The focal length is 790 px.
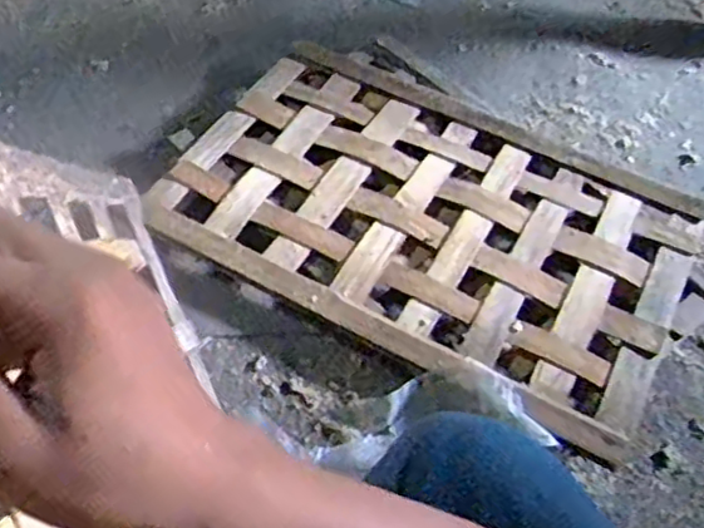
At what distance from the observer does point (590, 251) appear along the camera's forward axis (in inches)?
31.63

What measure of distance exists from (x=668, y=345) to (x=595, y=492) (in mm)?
168

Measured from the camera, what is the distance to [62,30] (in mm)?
1041

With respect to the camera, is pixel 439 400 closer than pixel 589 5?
Yes

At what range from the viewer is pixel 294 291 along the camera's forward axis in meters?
0.764

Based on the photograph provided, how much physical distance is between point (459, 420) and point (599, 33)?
1.867 ft

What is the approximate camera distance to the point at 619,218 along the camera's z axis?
2.739 ft

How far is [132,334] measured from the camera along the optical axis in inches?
9.64

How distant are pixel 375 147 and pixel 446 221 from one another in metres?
0.124

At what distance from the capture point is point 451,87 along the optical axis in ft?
3.158

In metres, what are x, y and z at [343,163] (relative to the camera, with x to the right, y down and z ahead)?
(-0.010, -0.111, 0.871)

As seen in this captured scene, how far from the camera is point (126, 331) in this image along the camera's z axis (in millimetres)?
243

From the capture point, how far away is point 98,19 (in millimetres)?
1047

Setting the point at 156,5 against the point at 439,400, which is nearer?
the point at 439,400

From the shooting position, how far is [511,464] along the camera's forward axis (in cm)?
70.0

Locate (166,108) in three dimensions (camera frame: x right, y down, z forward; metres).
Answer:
(-0.231, -0.194, 0.977)

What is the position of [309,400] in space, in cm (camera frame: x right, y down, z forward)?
(-4.0, 12.8, 73.6)

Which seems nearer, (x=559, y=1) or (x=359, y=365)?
(x=359, y=365)

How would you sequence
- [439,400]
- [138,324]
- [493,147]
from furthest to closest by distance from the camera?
[493,147]
[439,400]
[138,324]

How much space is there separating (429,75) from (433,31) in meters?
0.084

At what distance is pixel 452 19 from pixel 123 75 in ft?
1.414

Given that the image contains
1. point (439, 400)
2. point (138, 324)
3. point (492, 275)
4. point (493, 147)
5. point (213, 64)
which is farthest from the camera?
point (213, 64)

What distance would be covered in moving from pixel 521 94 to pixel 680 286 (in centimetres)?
31.6
